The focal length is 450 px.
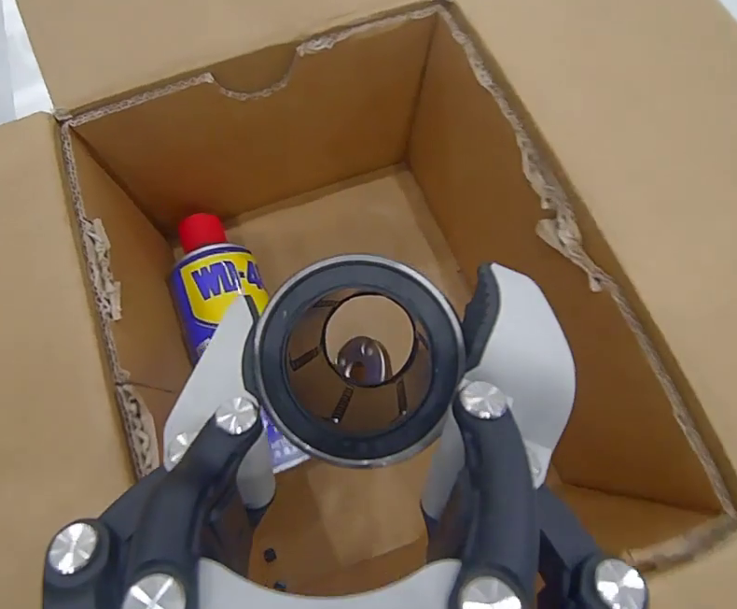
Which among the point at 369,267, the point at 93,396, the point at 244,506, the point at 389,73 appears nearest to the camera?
the point at 244,506

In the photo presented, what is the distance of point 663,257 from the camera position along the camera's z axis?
206mm

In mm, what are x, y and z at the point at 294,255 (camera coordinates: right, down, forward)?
(-66, -40, 370)

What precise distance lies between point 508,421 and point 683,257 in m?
0.173

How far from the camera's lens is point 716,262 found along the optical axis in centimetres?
20.2

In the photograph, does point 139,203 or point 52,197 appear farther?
point 139,203

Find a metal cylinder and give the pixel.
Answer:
(358,359)

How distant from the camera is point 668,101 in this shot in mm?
221

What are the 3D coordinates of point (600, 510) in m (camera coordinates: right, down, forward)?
(0.129, 0.116, 0.252)

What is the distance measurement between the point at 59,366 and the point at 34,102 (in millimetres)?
380

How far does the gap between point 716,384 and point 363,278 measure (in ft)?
0.580

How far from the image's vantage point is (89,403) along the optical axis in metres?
0.182

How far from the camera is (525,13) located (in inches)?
9.59

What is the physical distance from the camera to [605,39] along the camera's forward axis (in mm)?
233

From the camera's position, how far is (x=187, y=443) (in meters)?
0.086

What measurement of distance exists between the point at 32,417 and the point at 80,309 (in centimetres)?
5.0

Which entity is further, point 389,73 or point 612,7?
point 389,73

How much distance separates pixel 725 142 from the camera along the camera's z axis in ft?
0.698
